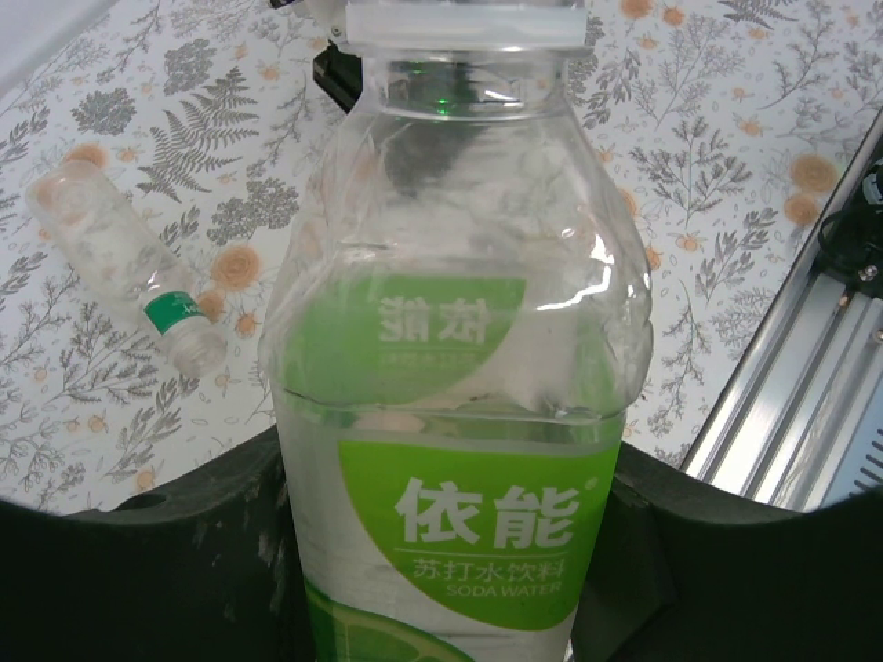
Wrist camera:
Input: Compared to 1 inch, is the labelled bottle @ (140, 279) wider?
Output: Yes.
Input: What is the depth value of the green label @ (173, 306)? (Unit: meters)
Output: Approx. 0.391 meters.
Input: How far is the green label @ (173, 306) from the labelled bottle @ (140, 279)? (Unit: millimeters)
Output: Approx. 46 millimeters.
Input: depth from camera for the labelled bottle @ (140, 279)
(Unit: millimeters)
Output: Approx. 411 millimeters.
